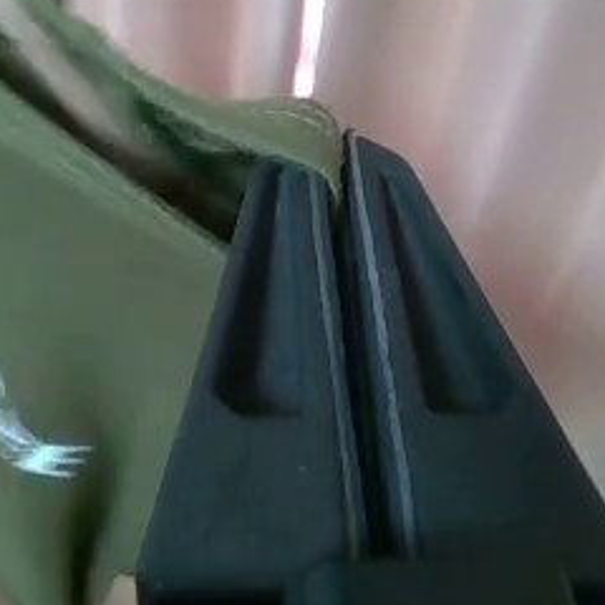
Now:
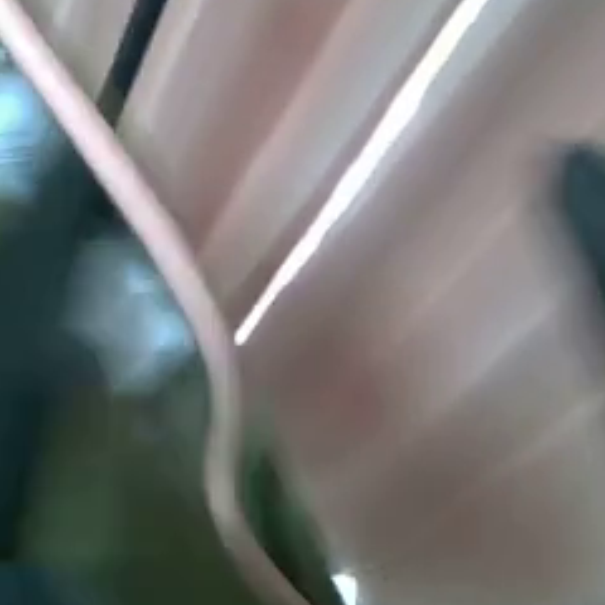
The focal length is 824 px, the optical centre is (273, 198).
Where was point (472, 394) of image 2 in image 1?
[488, 235]
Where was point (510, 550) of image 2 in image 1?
[584, 370]
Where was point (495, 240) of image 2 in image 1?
[443, 83]
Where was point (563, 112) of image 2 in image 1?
out of view
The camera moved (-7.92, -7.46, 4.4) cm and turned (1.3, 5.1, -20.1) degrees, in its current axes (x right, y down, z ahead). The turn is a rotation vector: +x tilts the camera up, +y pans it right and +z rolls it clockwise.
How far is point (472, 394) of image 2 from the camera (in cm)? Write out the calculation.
Same point in image 1: (488, 235)
Lens distortion: small
With the camera's turn undone = (488, 235) rotated by (-1.3, -5.1, 20.1) degrees = (385, 311)
Disparity in x = 385 - 472 = -87 px
Pixels from centre = 385 - 273 = 112 px
Depth = (focal length * move right - pixels from centre * move ahead) / disparity = (824 * (-7.92) - 112 * 4.4) / (-87) = (-6526.08 - 492.8) / (-87) = -7018.88 / (-87) = 80.7 cm
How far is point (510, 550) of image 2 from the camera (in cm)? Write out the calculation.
Same point in image 1: (584, 370)
Lens distortion: small
With the camera's turn undone = (584, 370) rotated by (-1.3, -5.1, 20.1) degrees = (427, 467)
Disparity in x = 427 - 510 = -83 px
Pixels from centre = 427 - 273 = 154 px
Depth = (focal length * move right - pixels from centre * move ahead) / disparity = (824 * (-7.92) - 154 * 4.4) / (-83) = (-6526.08 - 677.6) / (-83) = -7203.68 / (-83) = 86.8 cm
